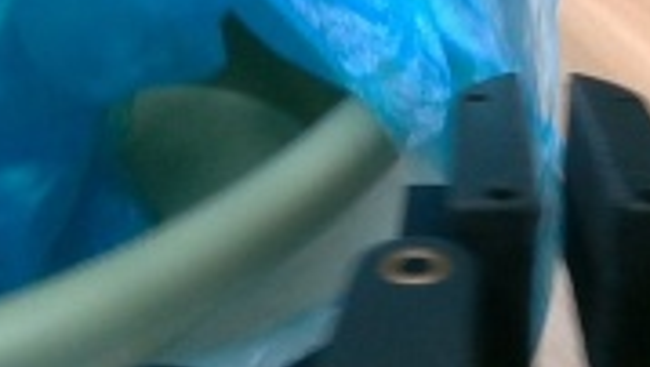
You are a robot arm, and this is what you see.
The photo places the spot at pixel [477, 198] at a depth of 7.5 cm.
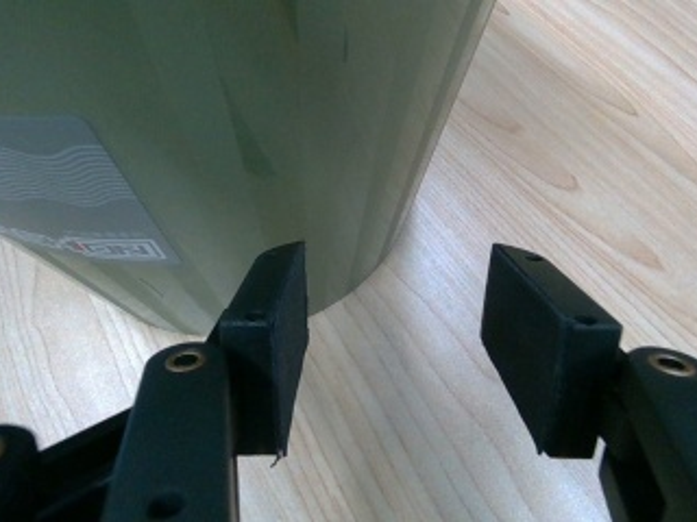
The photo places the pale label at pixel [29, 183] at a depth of 9.5 cm.
